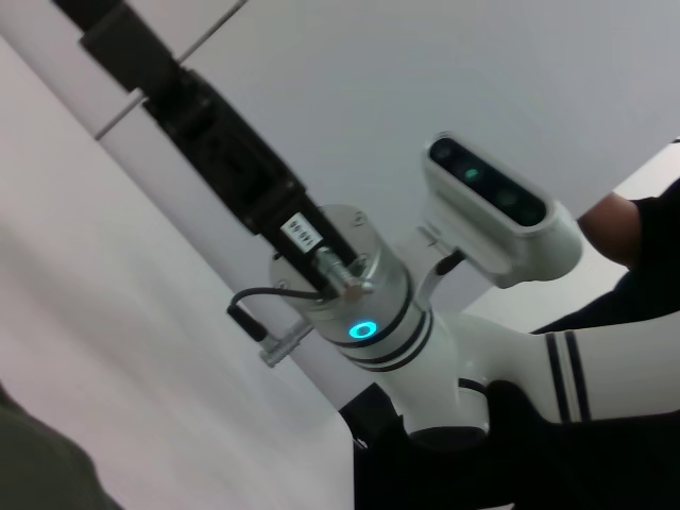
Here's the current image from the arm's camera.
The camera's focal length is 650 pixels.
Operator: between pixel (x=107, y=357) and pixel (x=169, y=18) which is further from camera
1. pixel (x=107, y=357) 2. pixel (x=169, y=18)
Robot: 2
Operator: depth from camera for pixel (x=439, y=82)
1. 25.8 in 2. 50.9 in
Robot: 1
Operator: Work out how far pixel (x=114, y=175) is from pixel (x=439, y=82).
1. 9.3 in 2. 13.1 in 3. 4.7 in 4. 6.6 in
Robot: 2
